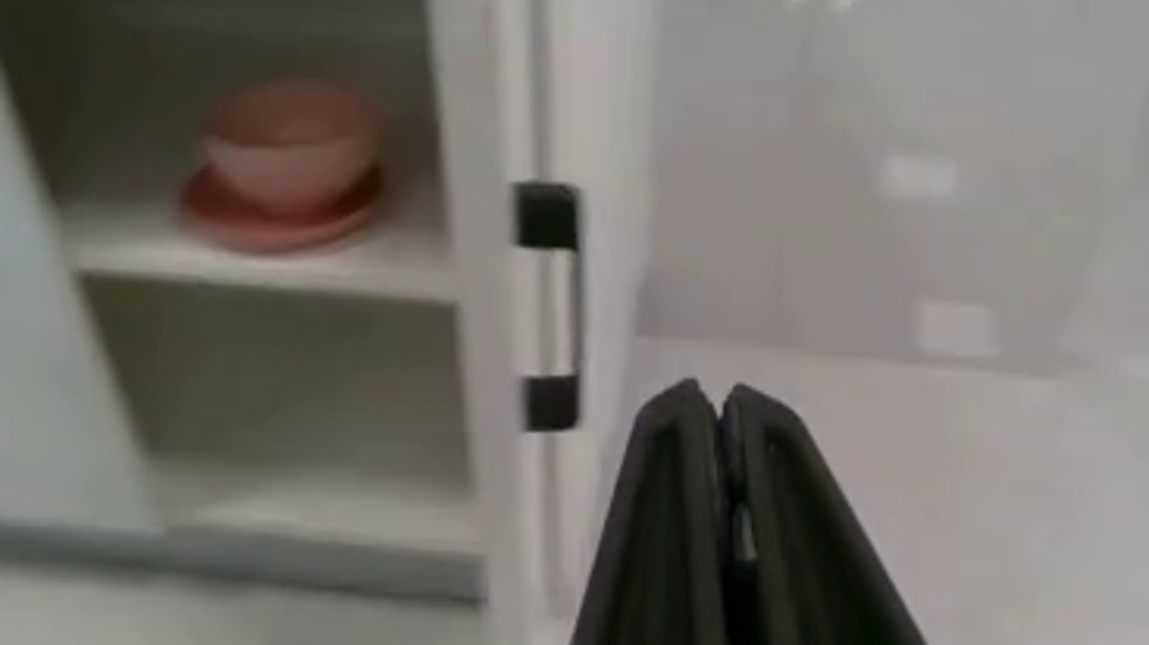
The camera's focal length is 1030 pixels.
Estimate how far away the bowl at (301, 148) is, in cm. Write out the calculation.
Actual span ≈ 12.2 cm
Opposite edges: (205, 148), (374, 148)
Span in pixels = 374 − 205 = 169 px
Distance = focal length × actual span / span in pixels = 1030 × 12.2 / 169 = 74.4 cm
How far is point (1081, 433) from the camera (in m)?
1.221
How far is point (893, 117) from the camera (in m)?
1.163
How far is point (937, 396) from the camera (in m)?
1.273
